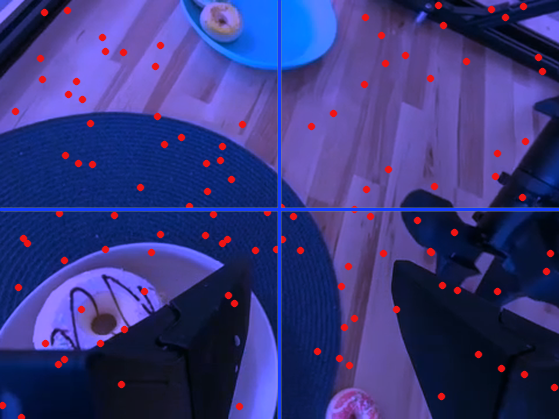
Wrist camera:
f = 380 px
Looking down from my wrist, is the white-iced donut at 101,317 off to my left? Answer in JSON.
{"value": true}
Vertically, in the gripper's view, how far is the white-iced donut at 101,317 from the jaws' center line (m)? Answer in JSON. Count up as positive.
{"up_m": -0.11}
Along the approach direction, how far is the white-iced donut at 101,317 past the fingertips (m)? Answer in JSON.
{"value_m": 0.14}
